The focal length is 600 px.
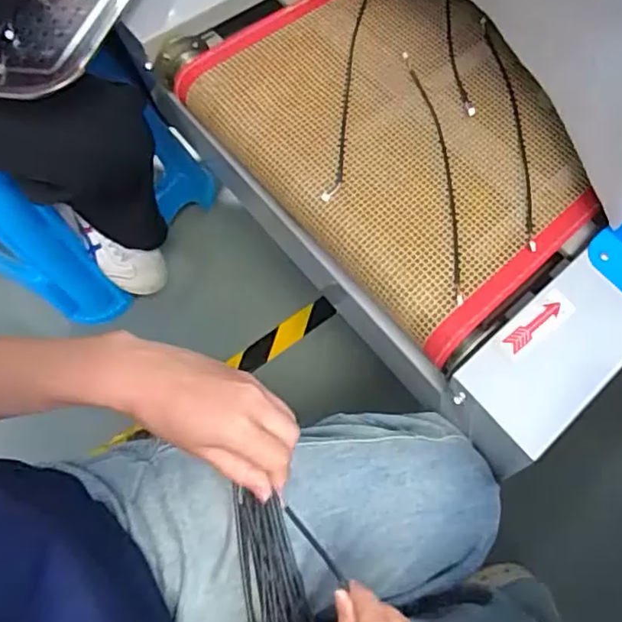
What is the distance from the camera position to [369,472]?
51.3cm

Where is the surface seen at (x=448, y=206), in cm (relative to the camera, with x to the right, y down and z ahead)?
(12.5, -9.4, 51.3)

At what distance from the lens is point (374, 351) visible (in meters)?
1.093

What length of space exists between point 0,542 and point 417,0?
589 mm

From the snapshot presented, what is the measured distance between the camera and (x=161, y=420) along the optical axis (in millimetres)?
399

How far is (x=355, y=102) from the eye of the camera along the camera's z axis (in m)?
0.571

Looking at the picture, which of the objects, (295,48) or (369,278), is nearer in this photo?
(369,278)

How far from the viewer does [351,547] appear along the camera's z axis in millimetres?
497

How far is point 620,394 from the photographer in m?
1.047

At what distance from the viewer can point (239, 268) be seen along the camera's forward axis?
45.72 inches

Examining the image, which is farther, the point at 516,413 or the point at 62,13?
the point at 62,13

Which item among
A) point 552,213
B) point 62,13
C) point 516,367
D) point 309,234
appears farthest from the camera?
point 62,13

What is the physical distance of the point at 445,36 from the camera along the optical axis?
587 millimetres

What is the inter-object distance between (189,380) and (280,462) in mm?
77

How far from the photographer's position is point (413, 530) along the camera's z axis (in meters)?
0.501

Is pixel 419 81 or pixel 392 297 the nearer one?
pixel 392 297

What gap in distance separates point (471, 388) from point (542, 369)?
0.057 meters

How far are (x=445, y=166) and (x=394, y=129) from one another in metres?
0.067

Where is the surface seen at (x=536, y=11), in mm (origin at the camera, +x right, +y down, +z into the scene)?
(183, -244, 432)

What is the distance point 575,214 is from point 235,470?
0.343 metres

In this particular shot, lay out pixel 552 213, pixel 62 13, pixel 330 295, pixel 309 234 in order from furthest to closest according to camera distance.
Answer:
1. pixel 330 295
2. pixel 62 13
3. pixel 309 234
4. pixel 552 213

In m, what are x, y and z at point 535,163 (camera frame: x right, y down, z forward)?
(0.213, -0.139, 0.523)

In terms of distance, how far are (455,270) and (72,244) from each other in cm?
71.7
